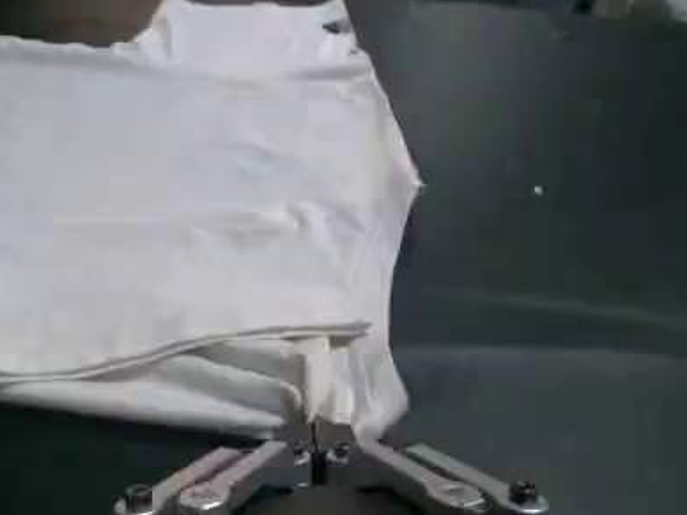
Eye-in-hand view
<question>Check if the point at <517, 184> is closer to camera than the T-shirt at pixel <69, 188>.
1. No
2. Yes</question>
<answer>1. No</answer>
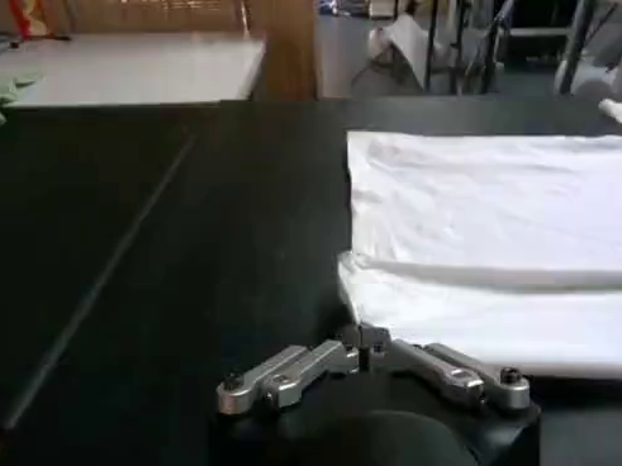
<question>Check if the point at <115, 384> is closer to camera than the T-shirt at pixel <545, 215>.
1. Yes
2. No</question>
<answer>1. Yes</answer>
